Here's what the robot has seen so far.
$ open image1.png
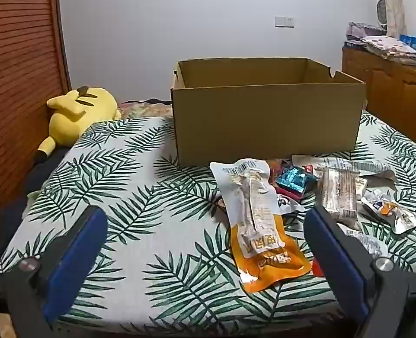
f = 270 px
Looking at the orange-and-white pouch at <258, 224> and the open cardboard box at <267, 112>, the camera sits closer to the orange-and-white pouch.
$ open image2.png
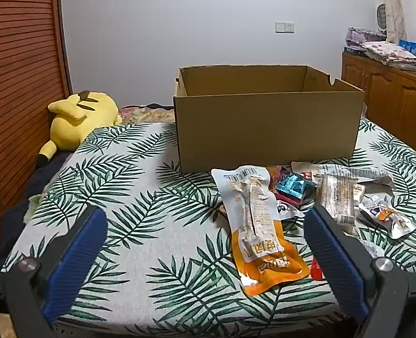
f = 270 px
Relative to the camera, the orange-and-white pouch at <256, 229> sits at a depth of 26.8 centimetres.
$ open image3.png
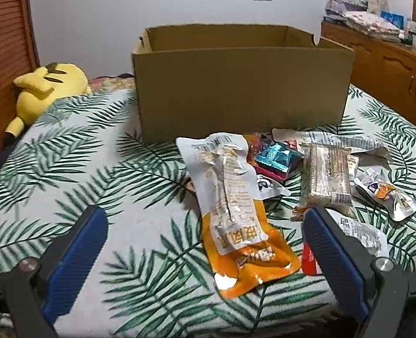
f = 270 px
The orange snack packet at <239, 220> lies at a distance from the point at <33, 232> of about 19.8 centimetres.
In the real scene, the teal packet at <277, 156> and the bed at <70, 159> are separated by 25.7 centimetres, point to point.
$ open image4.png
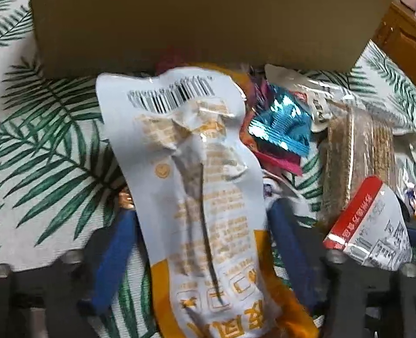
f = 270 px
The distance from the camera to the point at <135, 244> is 12.0 centimetres.
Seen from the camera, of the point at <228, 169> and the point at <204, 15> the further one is the point at <204, 15>.
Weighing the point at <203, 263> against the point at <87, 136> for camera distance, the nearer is the point at <203, 263>.
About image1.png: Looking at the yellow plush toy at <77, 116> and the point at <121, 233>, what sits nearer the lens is the point at <121, 233>.
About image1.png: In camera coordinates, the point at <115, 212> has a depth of 31.9 centimetres.
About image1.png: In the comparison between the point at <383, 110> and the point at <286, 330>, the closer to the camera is the point at <286, 330>.
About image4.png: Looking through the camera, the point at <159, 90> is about 11.9 centimetres away.
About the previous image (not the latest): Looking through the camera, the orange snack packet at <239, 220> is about 21.1 centimetres away.
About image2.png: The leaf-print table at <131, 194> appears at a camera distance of 37.0 centimetres.
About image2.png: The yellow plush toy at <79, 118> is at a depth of 93.8 centimetres.
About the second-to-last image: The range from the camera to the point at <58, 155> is 32.6 centimetres.
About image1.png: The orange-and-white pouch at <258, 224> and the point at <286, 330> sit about 11.2 centimetres from each other.
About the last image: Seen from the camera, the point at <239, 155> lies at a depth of 11.3 centimetres.
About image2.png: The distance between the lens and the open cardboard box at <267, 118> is 37.5 centimetres.
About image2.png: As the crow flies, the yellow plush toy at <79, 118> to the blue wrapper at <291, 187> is 89.1 centimetres.
